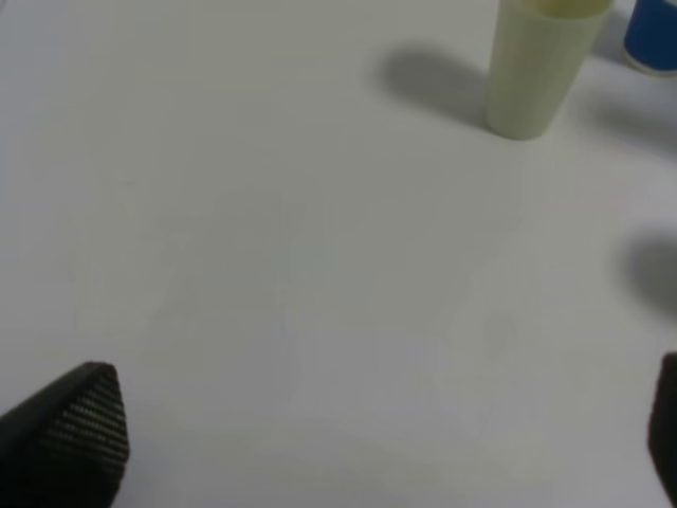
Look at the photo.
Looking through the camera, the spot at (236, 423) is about 13.2 inches away.
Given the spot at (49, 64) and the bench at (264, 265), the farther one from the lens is the spot at (49, 64).
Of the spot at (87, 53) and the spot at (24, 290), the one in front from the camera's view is the spot at (24, 290).
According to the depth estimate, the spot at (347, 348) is 14.0 inches from the camera.
